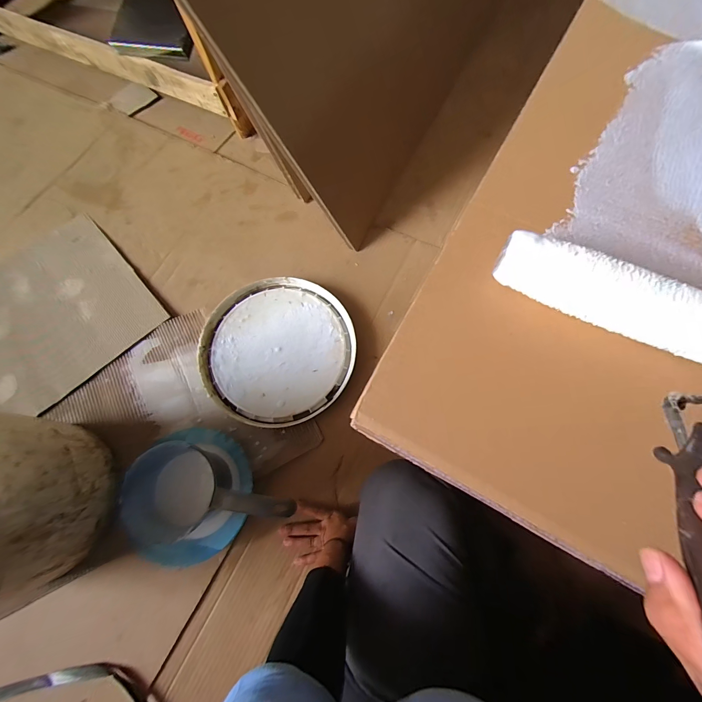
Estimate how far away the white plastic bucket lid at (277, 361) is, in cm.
65.7
